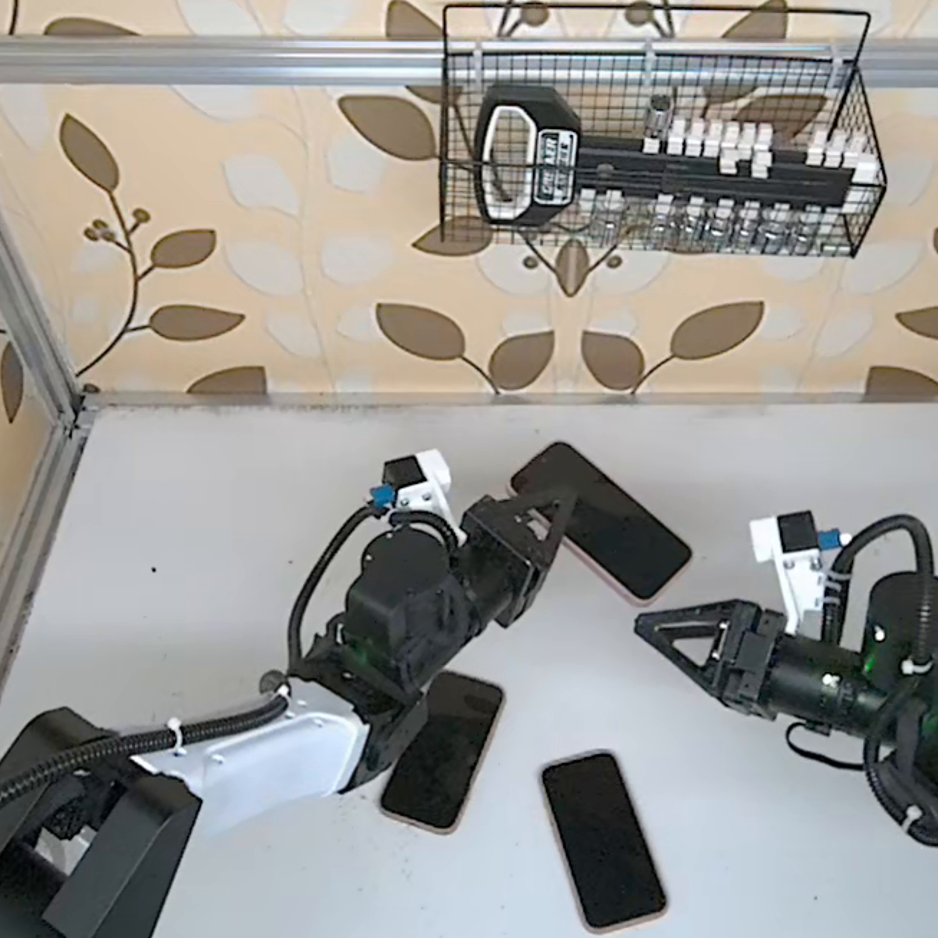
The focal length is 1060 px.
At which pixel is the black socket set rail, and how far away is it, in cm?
(535, 163), 85.2 cm
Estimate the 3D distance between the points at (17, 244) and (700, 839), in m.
0.90
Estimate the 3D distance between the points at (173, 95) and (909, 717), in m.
0.82
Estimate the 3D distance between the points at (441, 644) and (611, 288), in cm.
55.3
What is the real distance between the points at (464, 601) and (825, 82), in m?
0.57
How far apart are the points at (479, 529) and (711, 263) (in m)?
0.52
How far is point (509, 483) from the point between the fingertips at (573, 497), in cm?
5.3
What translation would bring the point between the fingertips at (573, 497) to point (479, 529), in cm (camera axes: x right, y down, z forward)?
-7.3, 2.3, -7.7
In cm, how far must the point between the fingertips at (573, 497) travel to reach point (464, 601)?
14.2
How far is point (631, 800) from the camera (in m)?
0.91
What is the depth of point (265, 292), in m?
1.14
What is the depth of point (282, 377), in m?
1.24
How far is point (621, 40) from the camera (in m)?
0.93
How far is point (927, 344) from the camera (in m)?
1.20
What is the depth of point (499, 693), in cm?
97.7
